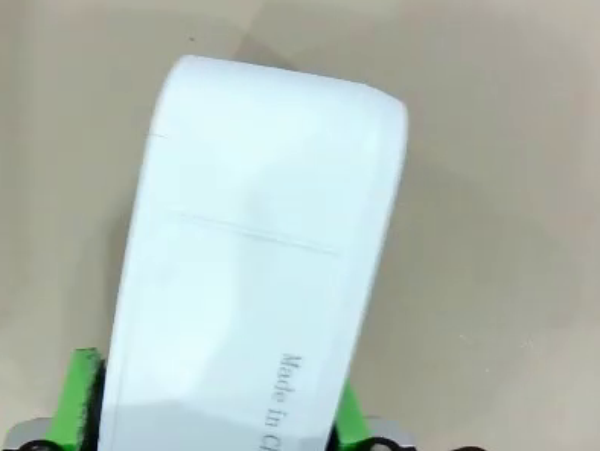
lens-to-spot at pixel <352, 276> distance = 0.093 meters
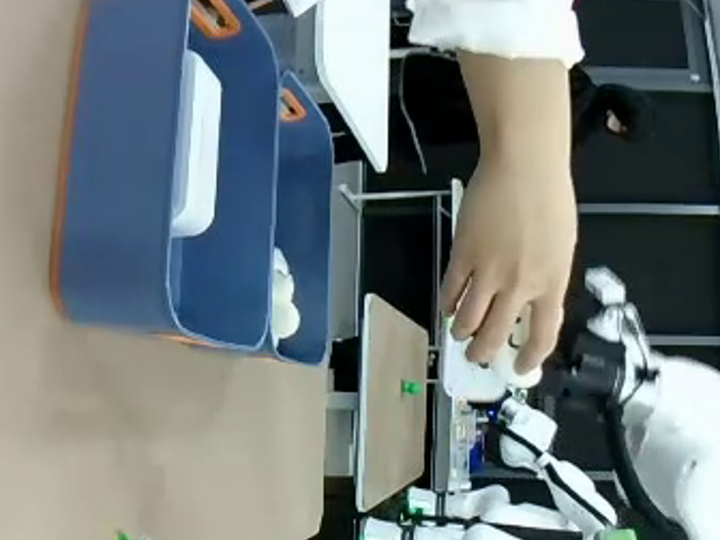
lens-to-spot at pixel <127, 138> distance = 0.500 meters
